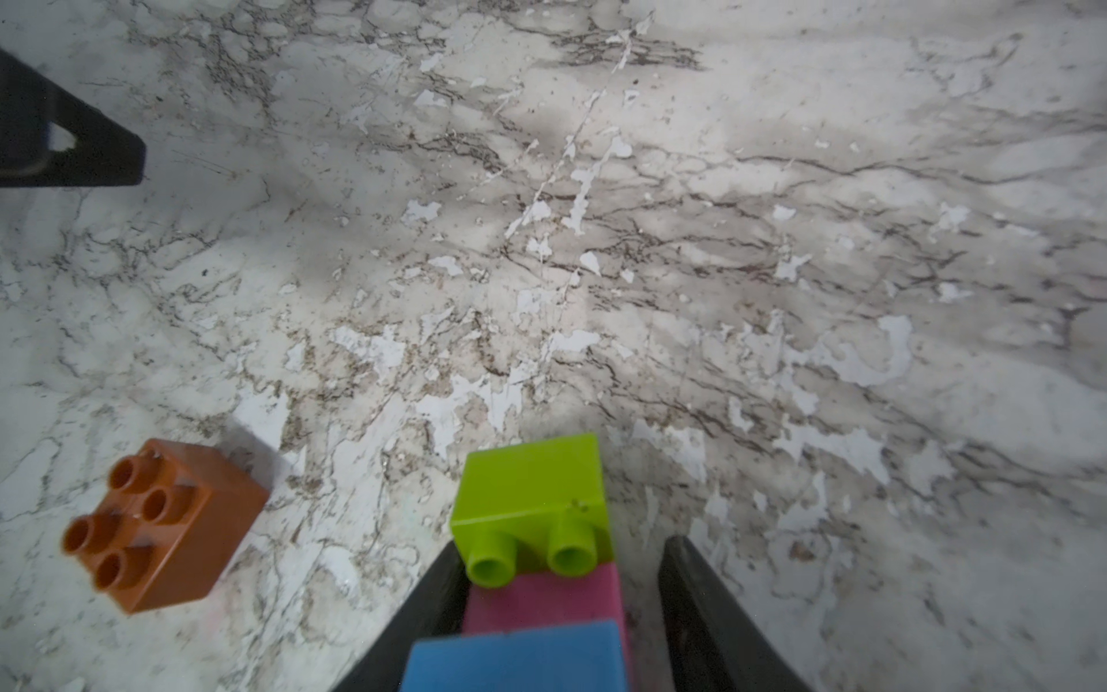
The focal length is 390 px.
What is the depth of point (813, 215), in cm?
12.7
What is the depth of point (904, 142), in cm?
13.2
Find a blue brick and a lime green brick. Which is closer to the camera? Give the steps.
Blue brick: pixel (478, 664), depth ~ 5.8 cm
Lime green brick: pixel (528, 522), depth ~ 8.1 cm
Compare the depths: 5.8 < 8.1
Answer: blue brick
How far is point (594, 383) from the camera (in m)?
0.12
